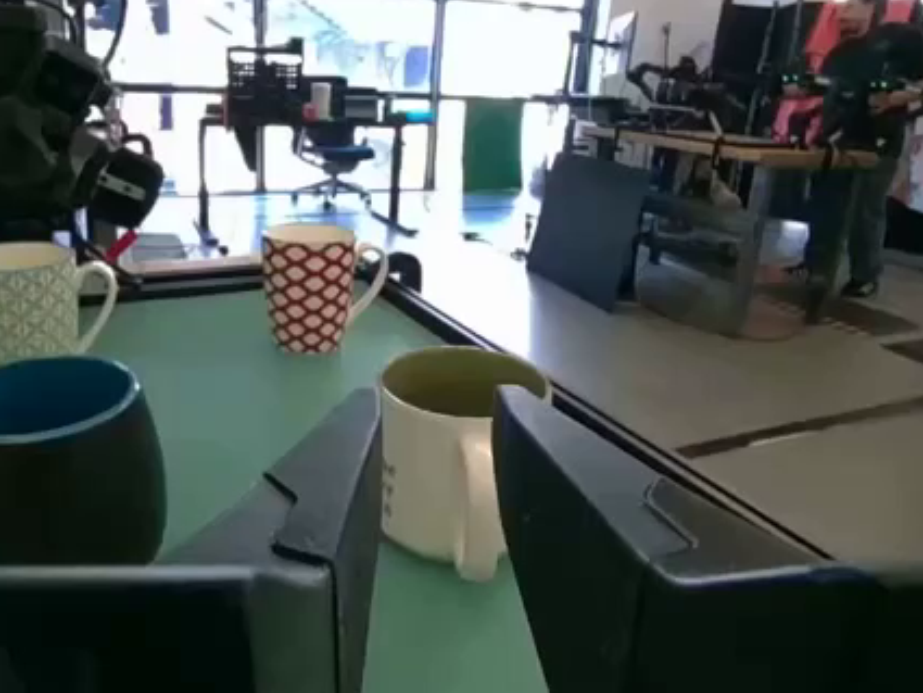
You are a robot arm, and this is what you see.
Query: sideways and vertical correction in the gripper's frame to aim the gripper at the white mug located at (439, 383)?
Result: right 0.021 m and down 0.129 m
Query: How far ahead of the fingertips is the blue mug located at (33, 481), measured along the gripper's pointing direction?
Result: roughly 0.119 m
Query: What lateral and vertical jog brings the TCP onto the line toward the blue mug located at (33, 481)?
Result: left 0.137 m and down 0.091 m
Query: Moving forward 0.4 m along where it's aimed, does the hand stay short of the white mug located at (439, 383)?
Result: no
